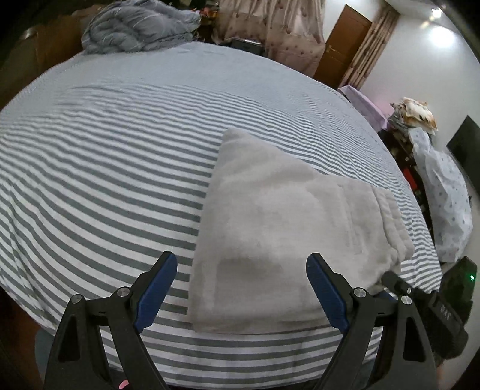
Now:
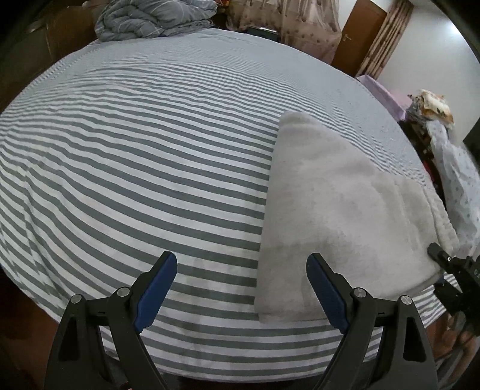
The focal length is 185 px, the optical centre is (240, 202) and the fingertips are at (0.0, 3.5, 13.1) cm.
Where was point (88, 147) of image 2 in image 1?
[61, 168]
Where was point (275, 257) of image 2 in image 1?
[202, 271]
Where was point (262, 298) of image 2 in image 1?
[194, 309]
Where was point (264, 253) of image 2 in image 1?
[195, 267]
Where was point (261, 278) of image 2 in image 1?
[192, 290]
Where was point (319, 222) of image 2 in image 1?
[234, 236]
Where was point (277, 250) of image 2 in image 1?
[203, 264]
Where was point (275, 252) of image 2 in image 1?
[202, 266]
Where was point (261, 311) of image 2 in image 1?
[196, 321]
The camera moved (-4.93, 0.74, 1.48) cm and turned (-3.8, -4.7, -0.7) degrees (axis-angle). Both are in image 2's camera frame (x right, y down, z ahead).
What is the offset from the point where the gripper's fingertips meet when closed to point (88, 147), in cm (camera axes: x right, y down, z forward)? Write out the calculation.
Same point in image 1: (61, 168)
Lens distortion: too large to triangulate
Depth by eye: about 17.7 cm
Right of the camera: about -20.4 cm
Down from the camera: about -7.4 cm
Offset = (right, down, depth) - fingertips = (-20.4, -7.4, 17.7) - (0.0, 3.5, 13.1) = (-20.4, -10.9, 4.6) cm
Is that point where the fingertips would close? no
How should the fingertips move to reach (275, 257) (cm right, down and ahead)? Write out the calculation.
Same point in image 1: (202, 271)
Lens distortion: small
Without the rotation = (202, 271) rotated by (3.8, 4.7, 0.7) degrees = (218, 256)
Disparity in x = 218 - 275 = -57 px
Pixels from centre = 218 - 240 = -22 px
Depth = (focal length * move right - pixels from centre * move ahead) / disparity = (185 * (-4.93) - (-22) * 1.48) / (-57) = (-912.05 - (-32.56)) / (-57) = -879.49 / (-57) = 15.4 cm
Right of the camera: about 3.1 cm
Down from the camera: about 4.8 cm
Offset = (right, down, depth) - fingertips = (3.1, 4.8, 15.4) - (0.0, 3.5, 13.1) = (3.1, 1.3, 2.3) cm
Is that point where the fingertips would close? no
